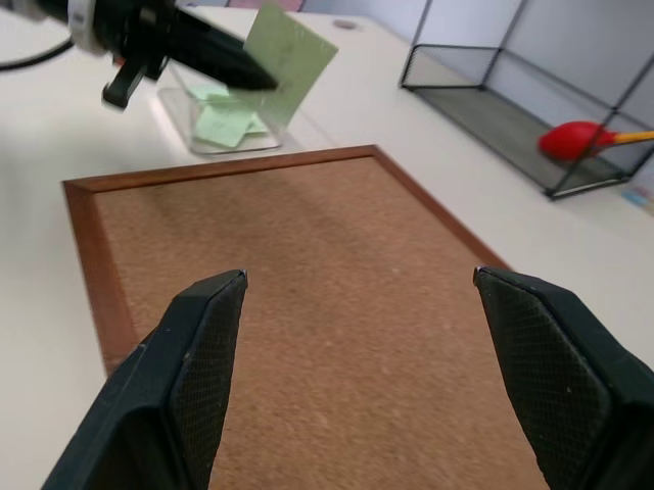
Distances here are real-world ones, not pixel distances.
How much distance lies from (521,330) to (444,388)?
16.3 cm

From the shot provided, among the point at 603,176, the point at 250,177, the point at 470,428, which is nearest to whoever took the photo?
the point at 470,428

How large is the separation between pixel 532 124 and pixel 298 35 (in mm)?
479

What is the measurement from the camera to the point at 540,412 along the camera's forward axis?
2.91 inches

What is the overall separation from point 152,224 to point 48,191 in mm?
95

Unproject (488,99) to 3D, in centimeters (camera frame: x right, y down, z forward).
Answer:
(26.5, -23.6, 63.5)

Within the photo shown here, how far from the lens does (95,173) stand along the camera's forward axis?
32.6 cm

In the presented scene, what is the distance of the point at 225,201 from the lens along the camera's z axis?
1.019 ft

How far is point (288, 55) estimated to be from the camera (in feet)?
0.856

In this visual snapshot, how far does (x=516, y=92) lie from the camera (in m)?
0.631

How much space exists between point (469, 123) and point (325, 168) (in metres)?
0.280

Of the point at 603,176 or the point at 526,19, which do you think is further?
the point at 526,19

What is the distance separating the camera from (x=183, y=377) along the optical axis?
62 millimetres

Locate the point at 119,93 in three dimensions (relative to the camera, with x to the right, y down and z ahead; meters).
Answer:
(-0.123, -0.092, 0.238)

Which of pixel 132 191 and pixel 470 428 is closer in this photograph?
pixel 470 428

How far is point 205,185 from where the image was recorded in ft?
1.057

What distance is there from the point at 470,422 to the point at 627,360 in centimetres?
17.7

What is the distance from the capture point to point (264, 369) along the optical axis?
0.214 meters

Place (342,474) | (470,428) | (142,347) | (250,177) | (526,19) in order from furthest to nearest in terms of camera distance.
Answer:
(526,19)
(250,177)
(470,428)
(342,474)
(142,347)

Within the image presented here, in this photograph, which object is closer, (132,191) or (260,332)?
(260,332)

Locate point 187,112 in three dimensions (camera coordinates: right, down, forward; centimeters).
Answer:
(-14.3, -14.1, 41.9)

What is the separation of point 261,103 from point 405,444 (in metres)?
0.238

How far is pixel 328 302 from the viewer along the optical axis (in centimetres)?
25.7
